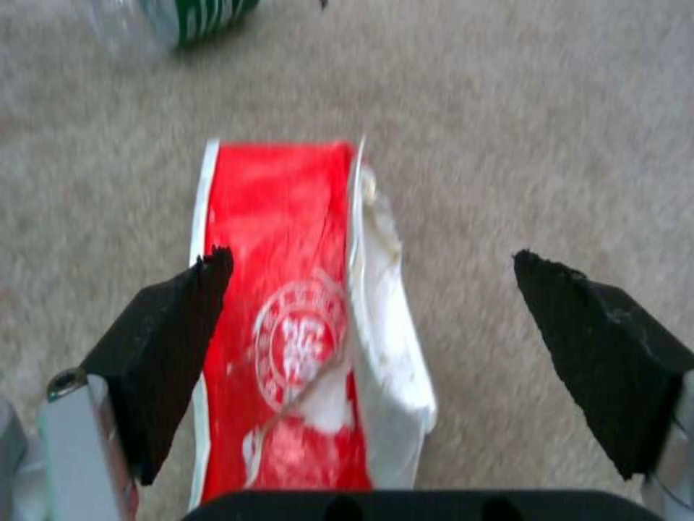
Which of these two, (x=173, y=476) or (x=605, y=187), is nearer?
(x=173, y=476)

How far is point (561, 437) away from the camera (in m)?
0.169

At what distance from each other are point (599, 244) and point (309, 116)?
7.25 inches

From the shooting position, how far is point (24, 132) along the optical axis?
0.575 feet

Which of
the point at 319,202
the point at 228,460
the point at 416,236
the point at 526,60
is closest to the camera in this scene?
the point at 228,460

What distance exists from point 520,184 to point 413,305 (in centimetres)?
9.8

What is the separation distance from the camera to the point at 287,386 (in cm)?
12.5

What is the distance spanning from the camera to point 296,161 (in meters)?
0.161

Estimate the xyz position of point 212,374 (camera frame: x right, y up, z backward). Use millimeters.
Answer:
(-51, -32, -134)

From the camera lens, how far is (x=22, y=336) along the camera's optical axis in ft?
0.475

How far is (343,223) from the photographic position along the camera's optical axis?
146 mm

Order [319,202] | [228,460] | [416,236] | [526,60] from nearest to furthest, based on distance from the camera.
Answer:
[228,460], [319,202], [416,236], [526,60]

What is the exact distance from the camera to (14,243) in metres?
0.157

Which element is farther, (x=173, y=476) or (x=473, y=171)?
(x=473, y=171)

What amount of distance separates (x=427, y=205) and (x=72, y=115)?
0.193 m

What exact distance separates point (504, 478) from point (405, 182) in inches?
4.82

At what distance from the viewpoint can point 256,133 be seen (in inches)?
7.78

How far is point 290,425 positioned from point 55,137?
16.6 cm

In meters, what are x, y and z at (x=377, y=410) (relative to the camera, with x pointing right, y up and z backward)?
(0.009, -0.033, -0.104)

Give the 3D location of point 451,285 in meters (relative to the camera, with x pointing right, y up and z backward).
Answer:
(0.055, -0.009, -0.186)

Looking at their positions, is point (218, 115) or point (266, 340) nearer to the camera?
point (266, 340)

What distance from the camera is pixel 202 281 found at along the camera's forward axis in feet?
0.331
